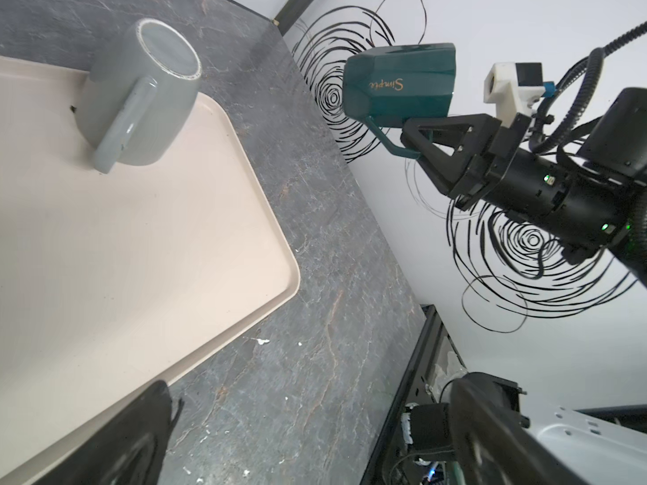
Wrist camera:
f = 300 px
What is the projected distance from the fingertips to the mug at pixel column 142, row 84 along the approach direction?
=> Roughly 0.18 meters
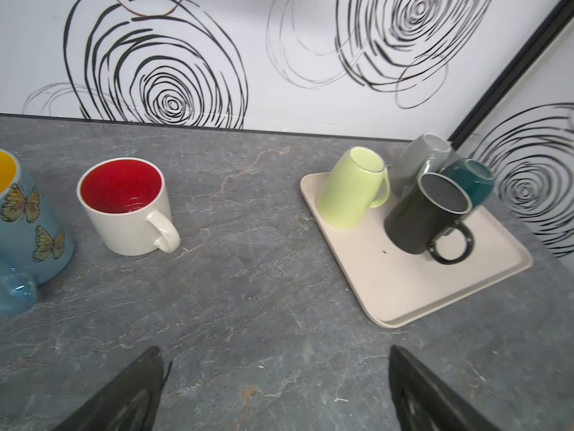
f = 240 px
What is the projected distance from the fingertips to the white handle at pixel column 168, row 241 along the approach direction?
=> Roughly 0.17 meters
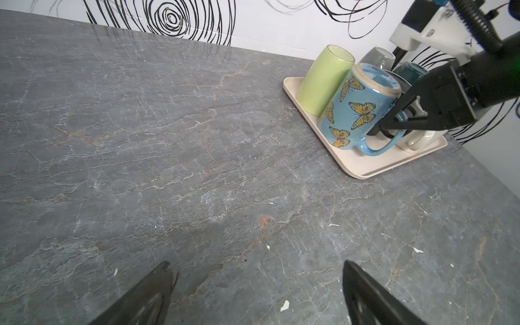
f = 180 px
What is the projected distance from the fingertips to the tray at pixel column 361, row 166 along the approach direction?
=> Roughly 0.23 meters
